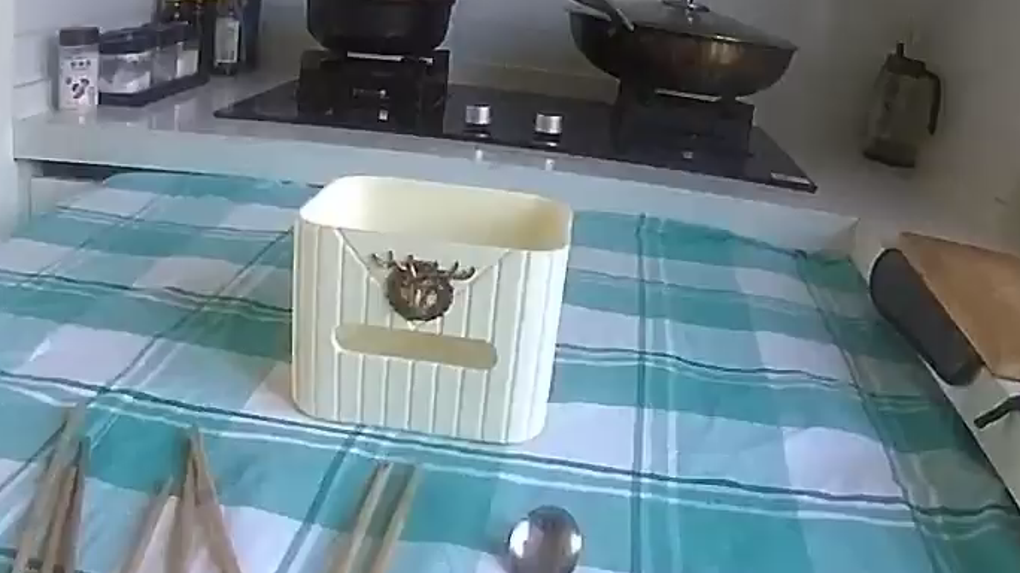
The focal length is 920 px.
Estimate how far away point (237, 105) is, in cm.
112.8
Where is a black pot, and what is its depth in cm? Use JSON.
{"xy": [683, 45], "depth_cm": 108.1}
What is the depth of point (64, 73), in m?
1.03
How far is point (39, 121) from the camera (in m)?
1.02
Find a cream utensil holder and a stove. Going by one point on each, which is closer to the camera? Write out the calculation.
Cream utensil holder: at (427, 294), depth ≈ 51.9 cm
Stove: at (343, 93), depth ≈ 120.6 cm
Compare the depths: 51.9 < 120.6
Answer: cream utensil holder
